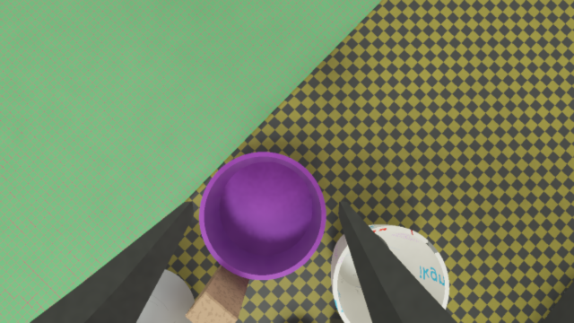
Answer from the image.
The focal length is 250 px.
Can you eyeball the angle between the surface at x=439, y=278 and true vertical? 7°
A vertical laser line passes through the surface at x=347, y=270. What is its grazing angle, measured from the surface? 90°
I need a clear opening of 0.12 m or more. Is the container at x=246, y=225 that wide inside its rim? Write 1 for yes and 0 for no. 0
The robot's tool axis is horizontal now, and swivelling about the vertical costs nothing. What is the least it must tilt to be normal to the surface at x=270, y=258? 3°
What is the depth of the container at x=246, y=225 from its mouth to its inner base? 0.04 m
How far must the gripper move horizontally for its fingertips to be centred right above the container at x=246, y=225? 0.01 m
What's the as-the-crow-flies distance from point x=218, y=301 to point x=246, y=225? 0.07 m
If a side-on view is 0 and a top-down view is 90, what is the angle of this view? 86°
